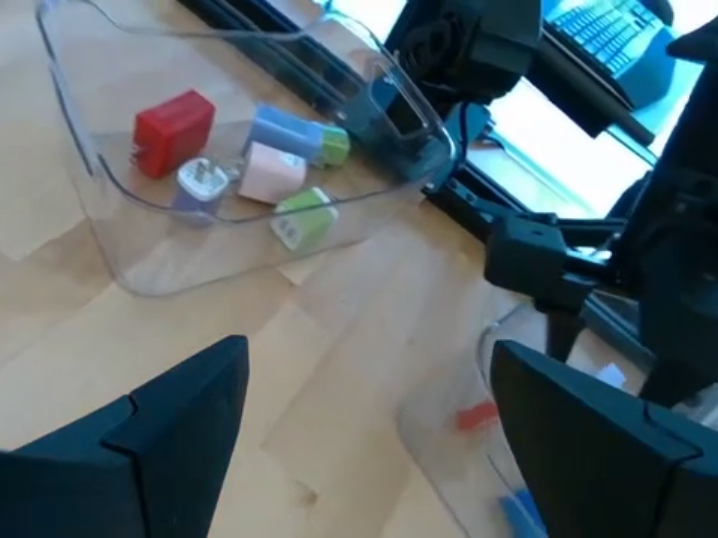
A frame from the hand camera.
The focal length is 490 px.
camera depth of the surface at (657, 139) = 70.3 cm.
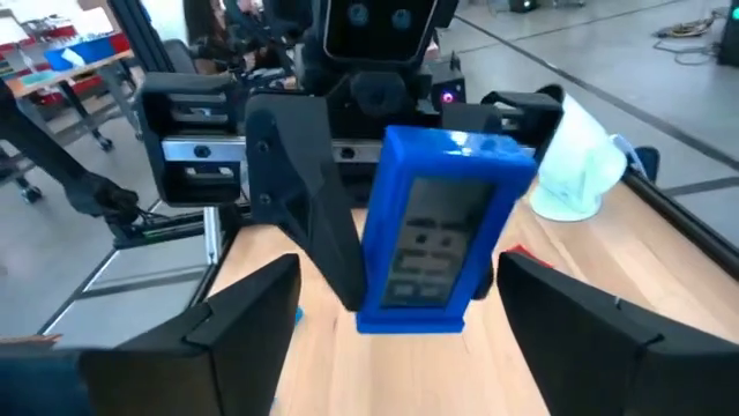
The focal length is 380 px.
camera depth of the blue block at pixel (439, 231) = 9.7 cm.
